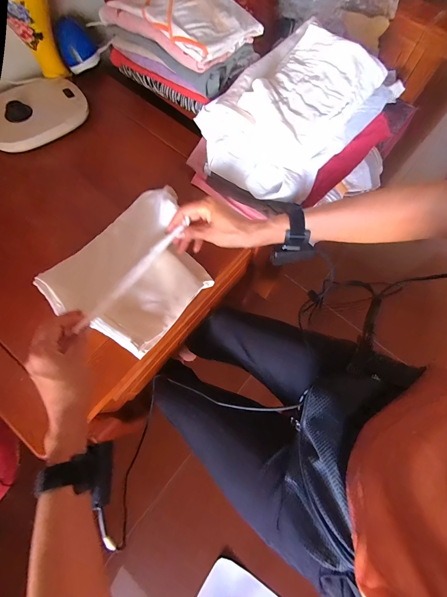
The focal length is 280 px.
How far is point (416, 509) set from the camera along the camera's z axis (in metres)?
0.19

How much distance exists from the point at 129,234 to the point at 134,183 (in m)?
0.14

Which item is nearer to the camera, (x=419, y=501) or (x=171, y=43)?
(x=419, y=501)

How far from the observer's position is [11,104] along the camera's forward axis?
58.6cm

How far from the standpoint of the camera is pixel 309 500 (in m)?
0.38

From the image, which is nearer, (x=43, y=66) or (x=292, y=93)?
(x=292, y=93)

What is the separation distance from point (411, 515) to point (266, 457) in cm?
32.7

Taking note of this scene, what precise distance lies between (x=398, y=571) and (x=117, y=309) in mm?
440

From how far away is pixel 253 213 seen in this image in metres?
0.55

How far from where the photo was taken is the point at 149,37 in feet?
1.72

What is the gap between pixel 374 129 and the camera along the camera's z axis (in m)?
0.49

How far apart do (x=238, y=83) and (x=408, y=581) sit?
0.61m

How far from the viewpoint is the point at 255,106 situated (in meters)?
0.44

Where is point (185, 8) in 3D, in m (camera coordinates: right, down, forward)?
(-0.067, -0.512, 0.498)

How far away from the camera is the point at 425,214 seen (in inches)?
13.66

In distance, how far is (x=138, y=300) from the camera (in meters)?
0.49

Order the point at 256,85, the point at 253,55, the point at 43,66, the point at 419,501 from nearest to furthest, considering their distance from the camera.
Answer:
the point at 419,501, the point at 256,85, the point at 253,55, the point at 43,66

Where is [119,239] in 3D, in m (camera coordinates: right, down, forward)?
(-0.189, -0.107, 0.516)

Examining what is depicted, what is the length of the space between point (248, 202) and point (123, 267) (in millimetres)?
258

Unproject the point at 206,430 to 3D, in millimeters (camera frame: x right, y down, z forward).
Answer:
(-33, 247, 530)

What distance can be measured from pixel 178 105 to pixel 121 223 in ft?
0.98

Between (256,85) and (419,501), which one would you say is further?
(256,85)

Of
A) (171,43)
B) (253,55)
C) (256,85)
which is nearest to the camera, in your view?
(256,85)
